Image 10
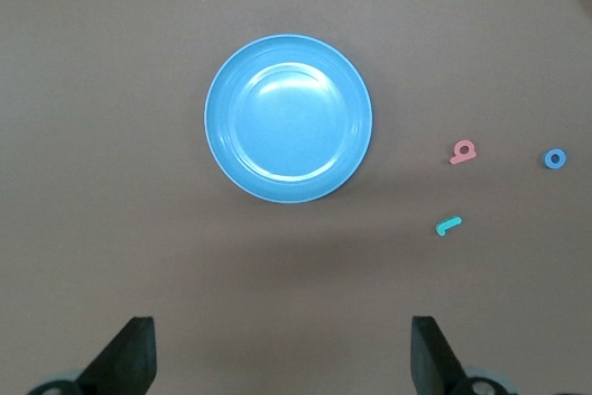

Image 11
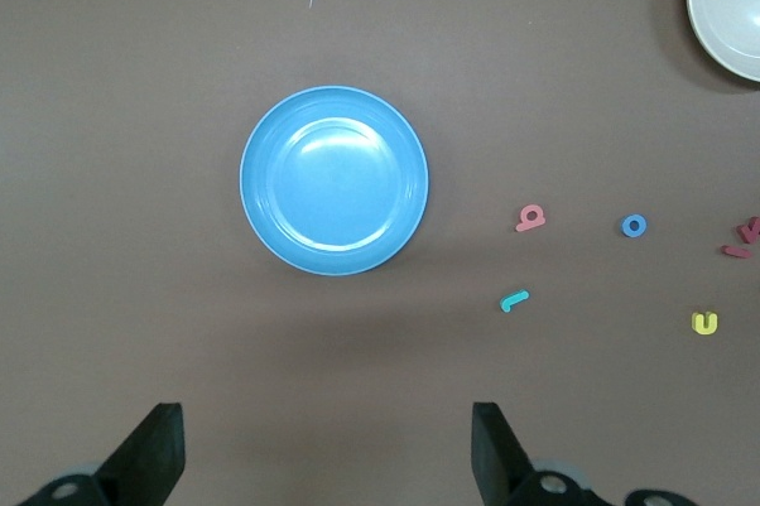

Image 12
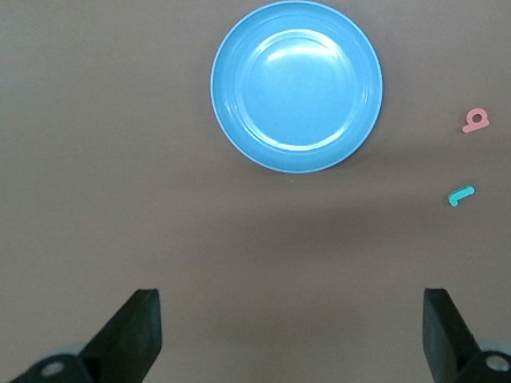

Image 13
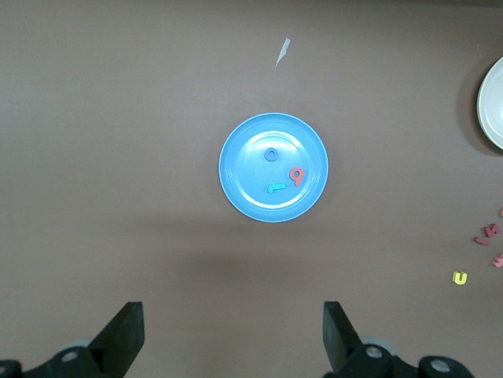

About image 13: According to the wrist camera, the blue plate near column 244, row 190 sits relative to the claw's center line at 31 mm up.
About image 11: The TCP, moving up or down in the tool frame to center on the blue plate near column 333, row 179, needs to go 83 mm up.
